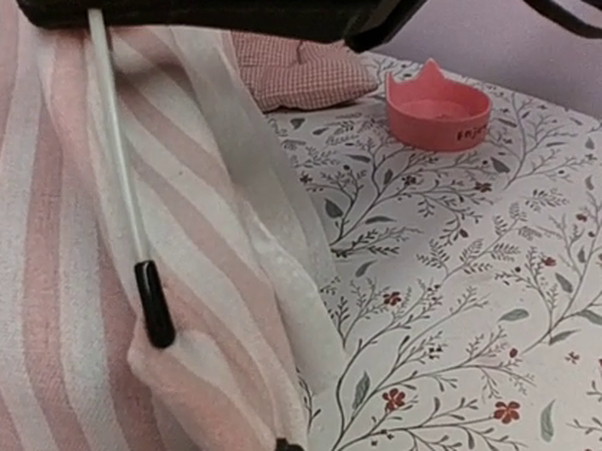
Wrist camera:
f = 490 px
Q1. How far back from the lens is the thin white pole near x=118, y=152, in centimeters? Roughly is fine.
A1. The thin white pole near x=118, y=152 sits about 9cm away.

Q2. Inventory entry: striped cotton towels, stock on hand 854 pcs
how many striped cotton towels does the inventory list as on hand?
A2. 854 pcs

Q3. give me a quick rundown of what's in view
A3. A pink-and-white striped fabric fills the left side, with a thin pale rod with a black tip in front of it. Behind it, a small checked cushion and a pink cat-eared bowl sit on a white surface with a floral print. Dark parts, probably the gripper, cut across the top edge.

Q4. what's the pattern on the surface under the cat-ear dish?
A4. It has a floral print of thin grey branches, leaves and small red flowers on white.

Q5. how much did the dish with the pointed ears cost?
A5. Can't tell the price from a photo.

